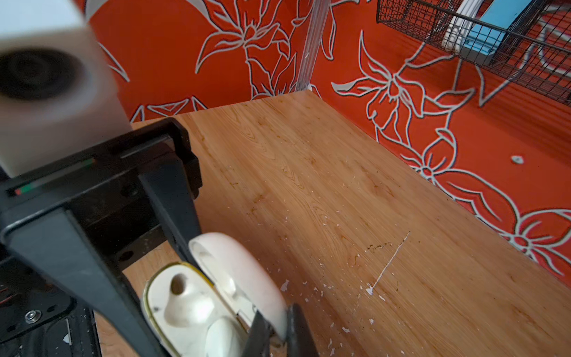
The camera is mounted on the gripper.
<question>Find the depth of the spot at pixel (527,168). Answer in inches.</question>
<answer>19.6 in.</answer>
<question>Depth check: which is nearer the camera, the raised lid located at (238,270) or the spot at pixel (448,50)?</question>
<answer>The raised lid located at (238,270).</answer>
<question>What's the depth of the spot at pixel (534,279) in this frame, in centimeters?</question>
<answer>46.7 cm.</answer>
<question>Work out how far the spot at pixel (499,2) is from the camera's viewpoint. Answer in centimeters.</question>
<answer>37.1 cm.</answer>
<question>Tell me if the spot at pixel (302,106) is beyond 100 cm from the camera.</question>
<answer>No.</answer>
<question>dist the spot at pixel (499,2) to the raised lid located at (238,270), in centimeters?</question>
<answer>52.9 cm.</answer>
